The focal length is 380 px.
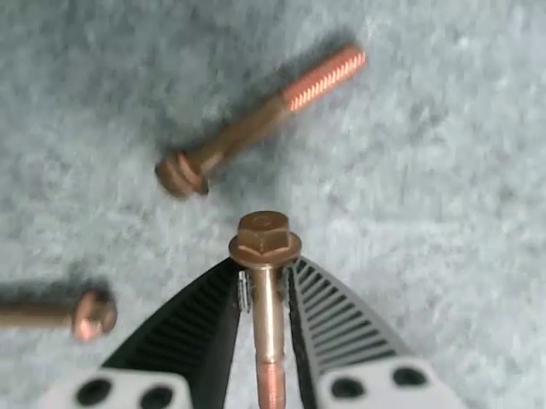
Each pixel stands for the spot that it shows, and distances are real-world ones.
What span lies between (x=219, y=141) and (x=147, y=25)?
4.0 cm

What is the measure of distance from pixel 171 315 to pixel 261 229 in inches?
1.29

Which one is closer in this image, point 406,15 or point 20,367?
point 406,15

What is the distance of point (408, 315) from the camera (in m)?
0.158

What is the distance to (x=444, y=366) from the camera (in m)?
0.168

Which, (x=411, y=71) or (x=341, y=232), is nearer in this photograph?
(x=411, y=71)

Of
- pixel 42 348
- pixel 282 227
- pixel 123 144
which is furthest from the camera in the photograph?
pixel 42 348

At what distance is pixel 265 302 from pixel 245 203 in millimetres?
40

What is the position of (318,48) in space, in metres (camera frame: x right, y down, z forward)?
(0.014, -0.049, 0.120)

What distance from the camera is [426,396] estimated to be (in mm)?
69

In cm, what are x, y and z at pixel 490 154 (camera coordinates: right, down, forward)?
(7.5, -1.7, 13.4)

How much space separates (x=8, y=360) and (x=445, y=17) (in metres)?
0.213

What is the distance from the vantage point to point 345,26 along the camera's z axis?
11.8 centimetres

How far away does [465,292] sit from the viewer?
0.154 m

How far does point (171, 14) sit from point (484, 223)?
0.129 m

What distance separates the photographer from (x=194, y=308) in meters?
0.099

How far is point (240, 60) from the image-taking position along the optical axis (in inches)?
4.76

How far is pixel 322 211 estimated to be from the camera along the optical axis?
0.461 ft

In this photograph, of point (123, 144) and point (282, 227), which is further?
point (123, 144)

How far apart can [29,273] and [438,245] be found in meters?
0.156

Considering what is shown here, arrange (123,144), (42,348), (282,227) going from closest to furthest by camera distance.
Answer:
(282,227) < (123,144) < (42,348)

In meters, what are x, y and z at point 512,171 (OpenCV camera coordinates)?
(0.084, -0.011, 0.136)

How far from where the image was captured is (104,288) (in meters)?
0.151
